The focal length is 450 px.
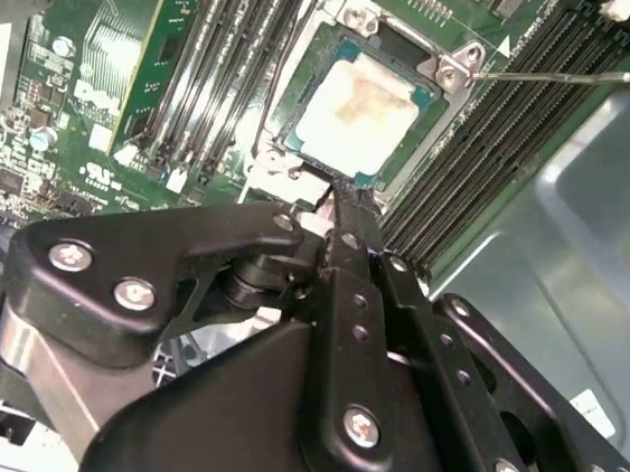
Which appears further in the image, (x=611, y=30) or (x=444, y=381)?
(x=611, y=30)

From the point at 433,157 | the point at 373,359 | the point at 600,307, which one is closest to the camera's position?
the point at 373,359

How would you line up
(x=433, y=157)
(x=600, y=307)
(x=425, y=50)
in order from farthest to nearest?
(x=433, y=157)
(x=425, y=50)
(x=600, y=307)

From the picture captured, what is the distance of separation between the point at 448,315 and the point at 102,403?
0.08 metres

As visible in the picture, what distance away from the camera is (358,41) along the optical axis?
17.8 centimetres

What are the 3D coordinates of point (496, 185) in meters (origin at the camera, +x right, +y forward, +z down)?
(0.088, 0.215, -0.025)

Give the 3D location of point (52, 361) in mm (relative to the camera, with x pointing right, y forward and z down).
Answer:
(-39, 65, 19)

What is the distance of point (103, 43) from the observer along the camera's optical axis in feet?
0.60

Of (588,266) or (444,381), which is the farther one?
(588,266)

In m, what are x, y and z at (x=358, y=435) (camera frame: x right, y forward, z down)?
(0.006, 0.061, 0.027)

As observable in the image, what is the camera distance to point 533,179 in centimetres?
21.4

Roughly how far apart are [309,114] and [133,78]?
7.0 cm

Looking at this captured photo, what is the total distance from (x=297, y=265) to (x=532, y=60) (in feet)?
0.47

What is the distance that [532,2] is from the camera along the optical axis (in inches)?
6.78

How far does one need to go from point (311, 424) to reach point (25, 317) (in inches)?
1.81

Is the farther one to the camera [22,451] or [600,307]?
[22,451]

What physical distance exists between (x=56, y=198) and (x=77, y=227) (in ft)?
0.57

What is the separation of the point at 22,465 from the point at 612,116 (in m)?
0.33

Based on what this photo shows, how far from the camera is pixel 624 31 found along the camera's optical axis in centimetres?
16.8

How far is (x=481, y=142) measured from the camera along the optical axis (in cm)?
20.2

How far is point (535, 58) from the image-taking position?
18.3 cm

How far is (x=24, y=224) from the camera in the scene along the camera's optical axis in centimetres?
23.4

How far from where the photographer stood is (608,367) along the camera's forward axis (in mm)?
145
